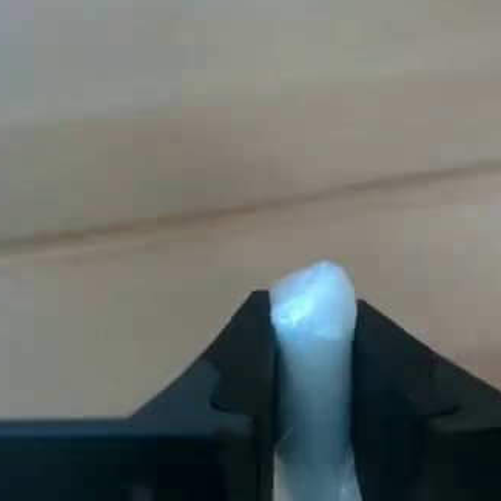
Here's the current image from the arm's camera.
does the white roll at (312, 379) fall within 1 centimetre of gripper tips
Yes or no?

no

